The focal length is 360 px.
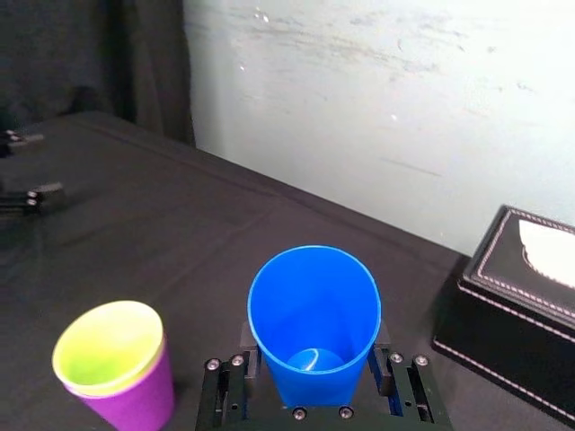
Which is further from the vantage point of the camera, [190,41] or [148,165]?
[190,41]

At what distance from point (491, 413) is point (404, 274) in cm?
15.6

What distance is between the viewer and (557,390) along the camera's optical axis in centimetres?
26.2

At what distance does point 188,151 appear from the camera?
0.64 metres

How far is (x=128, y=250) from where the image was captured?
0.43 metres

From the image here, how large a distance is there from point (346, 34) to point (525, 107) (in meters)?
0.33

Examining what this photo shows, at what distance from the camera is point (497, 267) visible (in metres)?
0.28

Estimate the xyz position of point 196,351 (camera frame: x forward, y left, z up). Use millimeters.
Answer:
(322, 86, -119)

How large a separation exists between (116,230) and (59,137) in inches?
14.20

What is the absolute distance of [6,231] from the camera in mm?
458

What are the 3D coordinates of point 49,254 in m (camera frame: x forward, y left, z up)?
(0.423, 0.291, -0.040)

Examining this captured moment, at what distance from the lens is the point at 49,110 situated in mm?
756

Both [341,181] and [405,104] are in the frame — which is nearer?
[405,104]

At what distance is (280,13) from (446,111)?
38.4 centimetres

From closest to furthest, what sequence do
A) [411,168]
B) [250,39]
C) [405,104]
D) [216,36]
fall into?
[405,104], [411,168], [250,39], [216,36]

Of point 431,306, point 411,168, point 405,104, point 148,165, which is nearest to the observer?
point 431,306

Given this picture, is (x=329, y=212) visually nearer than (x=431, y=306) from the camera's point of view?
No

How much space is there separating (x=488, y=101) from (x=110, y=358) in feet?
2.00

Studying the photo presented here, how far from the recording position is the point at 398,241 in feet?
1.47

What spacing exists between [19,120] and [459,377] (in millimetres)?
897

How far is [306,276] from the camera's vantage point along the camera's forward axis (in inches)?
7.24

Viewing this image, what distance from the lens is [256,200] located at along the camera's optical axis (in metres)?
0.52

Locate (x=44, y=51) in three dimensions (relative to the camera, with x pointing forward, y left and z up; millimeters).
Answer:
(694, 488, 336)
